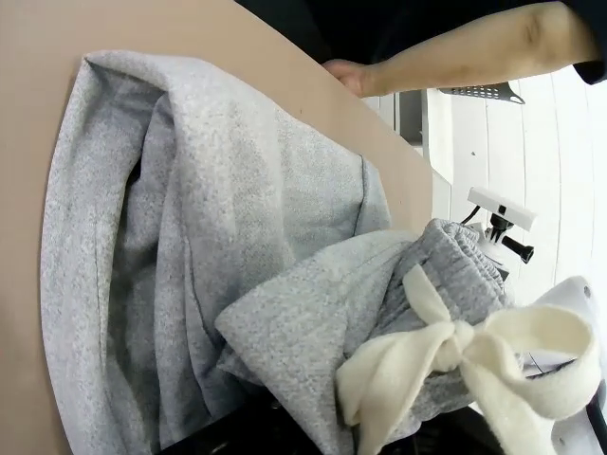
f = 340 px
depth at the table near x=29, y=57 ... 7.5 centimeters
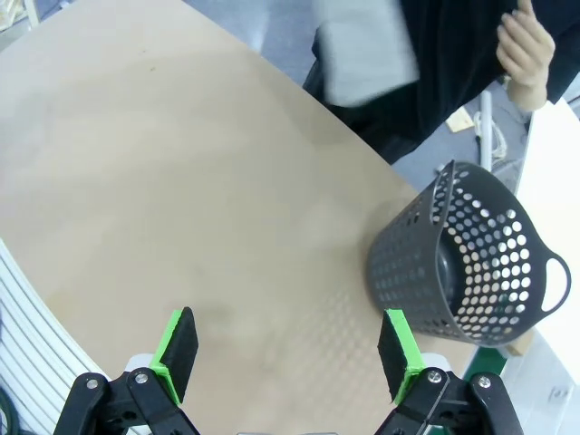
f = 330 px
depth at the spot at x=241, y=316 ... 45.7 centimeters
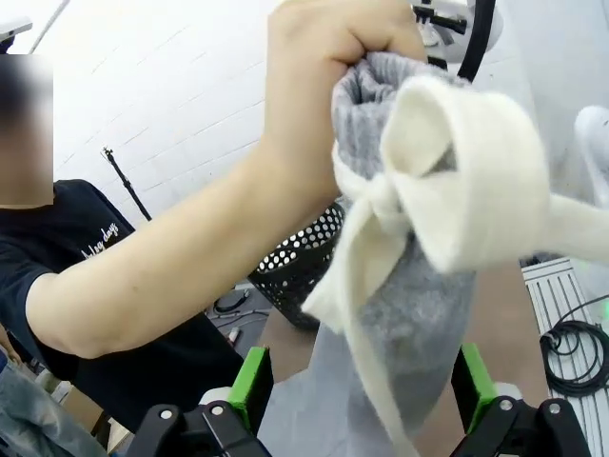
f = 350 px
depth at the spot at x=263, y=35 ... 158.4 centimeters
